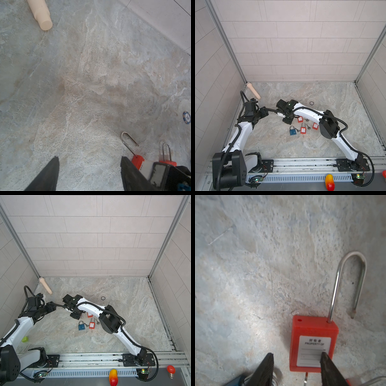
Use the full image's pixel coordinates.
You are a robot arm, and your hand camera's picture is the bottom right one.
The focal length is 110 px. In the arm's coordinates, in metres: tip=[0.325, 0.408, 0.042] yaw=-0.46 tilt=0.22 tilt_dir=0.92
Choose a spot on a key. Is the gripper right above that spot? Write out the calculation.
Key: pixel (306, 377)
Going straight down, the gripper lands at: (292, 358)
Gap right in the image ≈ 0.017 m
Gap up in the image ≈ -0.047 m
Image right, in the arm's axes = (cos(yaw), sin(yaw)) = (cos(-0.46), sin(-0.46)) = (0.896, -0.444)
Image up, in the arm's axes = (-sin(yaw), cos(yaw)) = (0.444, 0.896)
Move = gap right · image right + gap up · image up = 0.017 · (0.896, -0.444) + (-0.047) · (0.444, 0.896) = (-0.006, -0.050) m
Goal = tip + move = (0.325, 0.408) + (-0.006, -0.050) = (0.319, 0.358) m
Length of the move = √((-0.006)² + (-0.050)²) = 0.050 m
Lined up (within 0.02 m)? 0.050 ≥ 0.02, so no
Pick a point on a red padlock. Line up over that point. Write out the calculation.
Red padlock: pixel (312, 344)
Going straight down, the gripper lands at: (292, 358)
Gap right in the image ≈ 0.017 m
Gap up in the image ≈ 0.013 m
Image right, in the arm's axes = (cos(yaw), sin(yaw)) = (cos(-0.46), sin(-0.46)) = (0.896, -0.444)
Image up, in the arm's axes = (-sin(yaw), cos(yaw)) = (0.444, 0.896)
Move = gap right · image right + gap up · image up = 0.017 · (0.896, -0.444) + 0.013 · (0.444, 0.896) = (0.021, 0.004) m
Goal = tip + move = (0.325, 0.408) + (0.021, 0.004) = (0.346, 0.412) m
Length of the move = √(0.021² + 0.004²) = 0.021 m
Already lined up (within 0.02 m)? 0.021 ≥ 0.02, so no
